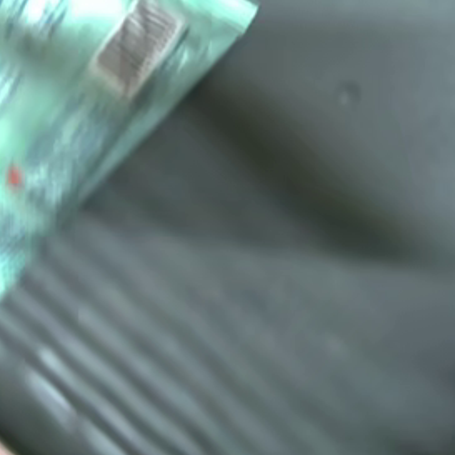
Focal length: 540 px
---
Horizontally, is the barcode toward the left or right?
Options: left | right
left
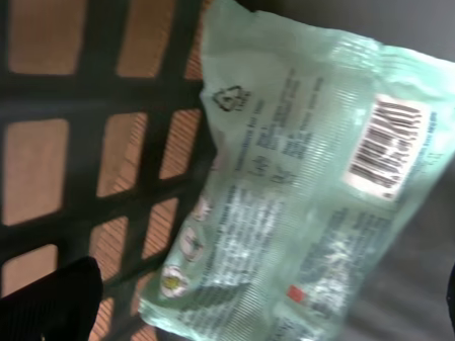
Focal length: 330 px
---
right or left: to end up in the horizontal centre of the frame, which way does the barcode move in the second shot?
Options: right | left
left
